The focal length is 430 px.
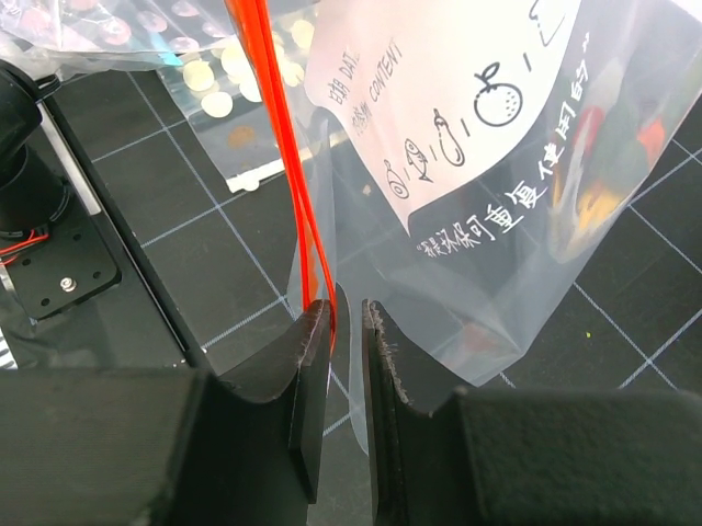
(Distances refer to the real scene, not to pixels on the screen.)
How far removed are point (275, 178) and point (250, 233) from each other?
0.199 ft

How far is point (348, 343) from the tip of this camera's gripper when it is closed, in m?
0.190

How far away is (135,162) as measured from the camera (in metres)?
0.387

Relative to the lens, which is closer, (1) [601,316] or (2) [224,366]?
(2) [224,366]

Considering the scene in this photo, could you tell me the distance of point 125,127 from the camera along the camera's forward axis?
401 millimetres

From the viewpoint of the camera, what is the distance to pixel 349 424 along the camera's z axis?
31.0 centimetres

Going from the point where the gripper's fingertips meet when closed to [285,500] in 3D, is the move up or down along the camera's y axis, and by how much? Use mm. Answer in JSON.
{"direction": "down", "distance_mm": 24}

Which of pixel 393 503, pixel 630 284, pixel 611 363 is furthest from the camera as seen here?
pixel 630 284

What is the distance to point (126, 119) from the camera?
15.94 inches

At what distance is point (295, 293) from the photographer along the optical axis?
34.5 cm

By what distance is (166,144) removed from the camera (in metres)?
0.397

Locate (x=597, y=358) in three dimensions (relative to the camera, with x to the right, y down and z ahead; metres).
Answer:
(0.197, 0.078, 0.344)

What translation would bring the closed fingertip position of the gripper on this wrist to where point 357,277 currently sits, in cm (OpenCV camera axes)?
(0.5, -0.9, 9.4)

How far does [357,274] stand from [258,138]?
0.222 metres

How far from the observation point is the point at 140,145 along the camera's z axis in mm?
395

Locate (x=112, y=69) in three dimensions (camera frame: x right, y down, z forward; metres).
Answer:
(-0.242, -0.195, 0.429)

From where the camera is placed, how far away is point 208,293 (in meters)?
0.342

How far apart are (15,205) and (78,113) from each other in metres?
0.139

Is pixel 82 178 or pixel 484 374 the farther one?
pixel 82 178

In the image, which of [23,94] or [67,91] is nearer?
[23,94]

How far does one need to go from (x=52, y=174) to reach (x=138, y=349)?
6.09 inches

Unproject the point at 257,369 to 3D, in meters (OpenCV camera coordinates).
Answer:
(-0.019, 0.021, 0.086)

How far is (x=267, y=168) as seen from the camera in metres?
0.392

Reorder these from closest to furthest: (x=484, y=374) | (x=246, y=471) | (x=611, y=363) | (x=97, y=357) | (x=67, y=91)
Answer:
(x=246, y=471) < (x=484, y=374) < (x=97, y=357) < (x=611, y=363) < (x=67, y=91)

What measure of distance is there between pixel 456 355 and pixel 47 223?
328 millimetres

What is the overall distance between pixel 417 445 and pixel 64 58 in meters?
0.442

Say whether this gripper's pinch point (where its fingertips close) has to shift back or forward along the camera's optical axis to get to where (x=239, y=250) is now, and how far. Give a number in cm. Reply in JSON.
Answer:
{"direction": "forward", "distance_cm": 21.0}
